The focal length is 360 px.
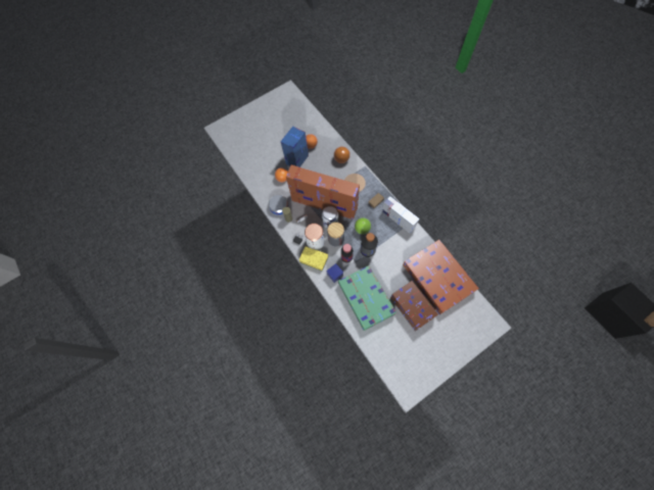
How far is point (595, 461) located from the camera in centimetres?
195.7

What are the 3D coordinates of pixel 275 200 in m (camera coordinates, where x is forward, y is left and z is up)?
(1.542, 0.223, 0.192)

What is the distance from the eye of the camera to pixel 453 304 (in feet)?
4.37

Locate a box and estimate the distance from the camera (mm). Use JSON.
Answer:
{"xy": [323, 191], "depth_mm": 1395}

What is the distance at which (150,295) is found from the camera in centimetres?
240.9

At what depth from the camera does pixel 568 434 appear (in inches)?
79.16

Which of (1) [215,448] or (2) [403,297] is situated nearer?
(2) [403,297]

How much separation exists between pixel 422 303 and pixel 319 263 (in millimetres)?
424

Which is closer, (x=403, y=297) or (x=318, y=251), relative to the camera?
(x=403, y=297)

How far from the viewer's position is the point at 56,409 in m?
2.17

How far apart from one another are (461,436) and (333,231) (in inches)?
58.80

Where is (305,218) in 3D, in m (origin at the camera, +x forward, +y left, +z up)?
(1.534, 0.094, 0.112)

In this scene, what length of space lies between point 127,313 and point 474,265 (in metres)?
2.33

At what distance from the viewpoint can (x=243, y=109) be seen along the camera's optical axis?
178.0 cm

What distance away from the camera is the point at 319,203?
4.941 ft

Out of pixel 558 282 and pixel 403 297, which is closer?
pixel 403 297

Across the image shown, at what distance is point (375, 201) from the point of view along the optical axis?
60.49 inches

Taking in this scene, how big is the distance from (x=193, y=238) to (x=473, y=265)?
6.398 ft
